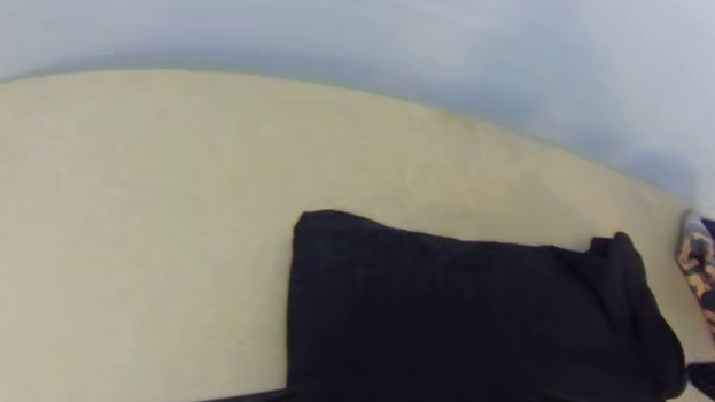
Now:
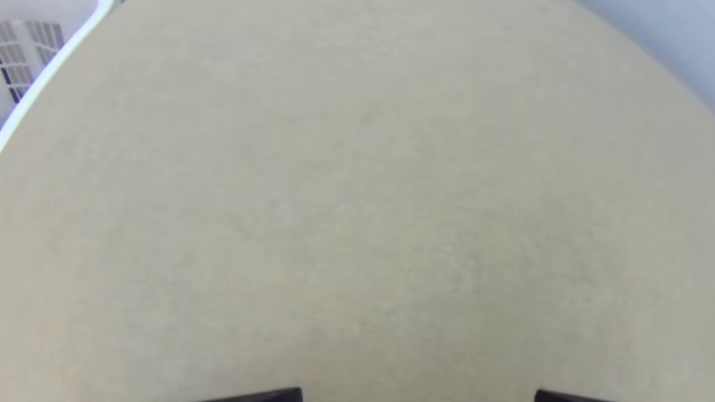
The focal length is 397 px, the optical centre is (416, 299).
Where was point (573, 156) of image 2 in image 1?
[159, 321]
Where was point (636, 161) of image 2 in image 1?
[255, 271]
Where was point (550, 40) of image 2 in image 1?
[155, 164]
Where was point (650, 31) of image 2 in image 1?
[322, 54]
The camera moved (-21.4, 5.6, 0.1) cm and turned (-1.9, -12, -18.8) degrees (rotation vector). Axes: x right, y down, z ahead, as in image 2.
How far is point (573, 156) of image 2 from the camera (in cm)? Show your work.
Match in image 1: (159, 321)
Lens distortion: too large to triangulate
Depth ≈ 23.8 cm
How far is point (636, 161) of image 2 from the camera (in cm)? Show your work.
Match in image 1: (255, 271)
Lens distortion: too large to triangulate
Depth ≈ 26.3 cm
